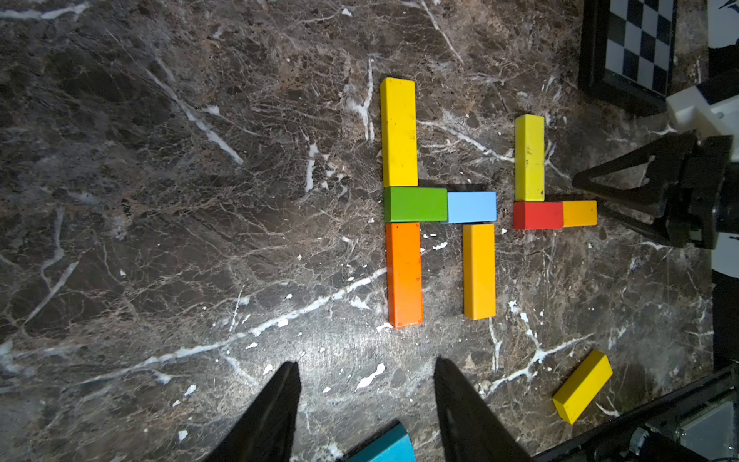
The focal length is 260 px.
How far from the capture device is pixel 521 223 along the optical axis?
288 millimetres

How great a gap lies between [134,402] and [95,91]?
203 millimetres

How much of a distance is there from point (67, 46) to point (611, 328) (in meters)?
0.615

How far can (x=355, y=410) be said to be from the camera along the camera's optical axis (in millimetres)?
235

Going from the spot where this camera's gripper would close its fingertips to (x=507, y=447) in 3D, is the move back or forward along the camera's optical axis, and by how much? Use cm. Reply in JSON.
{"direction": "back", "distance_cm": 3.7}

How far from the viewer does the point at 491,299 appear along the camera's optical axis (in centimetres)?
26.8

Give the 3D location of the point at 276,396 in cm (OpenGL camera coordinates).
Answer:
(-2.5, -4.7, -7.5)

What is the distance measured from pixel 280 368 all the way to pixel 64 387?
0.194 metres

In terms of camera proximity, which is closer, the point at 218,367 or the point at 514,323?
the point at 218,367

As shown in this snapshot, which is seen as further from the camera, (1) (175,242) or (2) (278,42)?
(2) (278,42)

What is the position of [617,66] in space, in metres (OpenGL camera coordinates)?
(0.307, 0.179, -0.312)

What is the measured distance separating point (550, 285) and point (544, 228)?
73 millimetres

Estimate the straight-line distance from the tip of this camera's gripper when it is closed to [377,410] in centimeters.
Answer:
18.6

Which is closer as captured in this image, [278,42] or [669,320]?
[278,42]

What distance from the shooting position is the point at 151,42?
0.604 ft

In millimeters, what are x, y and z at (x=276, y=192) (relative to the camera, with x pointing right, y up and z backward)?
(-71, 24, -212)

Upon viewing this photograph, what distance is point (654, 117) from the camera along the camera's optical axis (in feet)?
1.264

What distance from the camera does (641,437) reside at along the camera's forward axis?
0.351 m

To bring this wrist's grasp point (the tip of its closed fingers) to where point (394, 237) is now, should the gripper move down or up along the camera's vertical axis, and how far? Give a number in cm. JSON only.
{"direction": "up", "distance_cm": 3.9}

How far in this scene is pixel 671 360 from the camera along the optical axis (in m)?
0.404

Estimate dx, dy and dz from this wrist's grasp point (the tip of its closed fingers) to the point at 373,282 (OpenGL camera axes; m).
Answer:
(0.009, 0.000, -0.146)

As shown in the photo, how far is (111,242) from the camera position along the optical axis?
0.177 meters

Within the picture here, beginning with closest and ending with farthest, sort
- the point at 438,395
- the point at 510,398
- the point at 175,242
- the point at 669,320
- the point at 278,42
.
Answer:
1. the point at 438,395
2. the point at 175,242
3. the point at 278,42
4. the point at 510,398
5. the point at 669,320

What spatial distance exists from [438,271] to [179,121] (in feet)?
0.824

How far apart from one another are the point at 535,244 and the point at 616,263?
155mm

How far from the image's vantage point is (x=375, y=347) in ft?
0.794

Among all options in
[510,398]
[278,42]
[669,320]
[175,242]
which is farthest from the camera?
[669,320]
